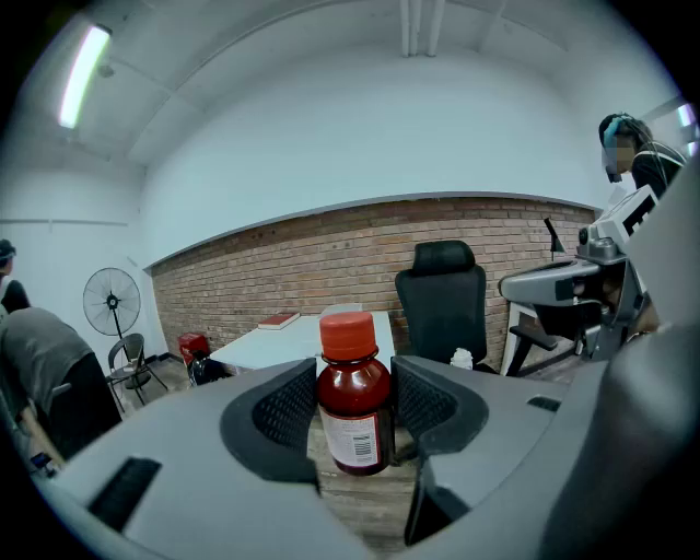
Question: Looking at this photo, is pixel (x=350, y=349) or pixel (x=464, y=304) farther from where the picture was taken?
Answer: That would be pixel (x=464, y=304).

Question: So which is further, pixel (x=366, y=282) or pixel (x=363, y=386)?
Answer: Pixel (x=366, y=282) is farther.

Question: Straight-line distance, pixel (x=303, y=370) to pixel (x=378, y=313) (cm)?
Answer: About 94.1 cm apart.

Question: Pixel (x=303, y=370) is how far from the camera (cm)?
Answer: It's 7.6 cm away.

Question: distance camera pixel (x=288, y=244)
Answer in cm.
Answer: Its depth is about 107.5 cm.

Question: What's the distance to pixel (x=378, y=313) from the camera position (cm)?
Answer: Pixel (x=378, y=313) sits about 98.2 cm away.

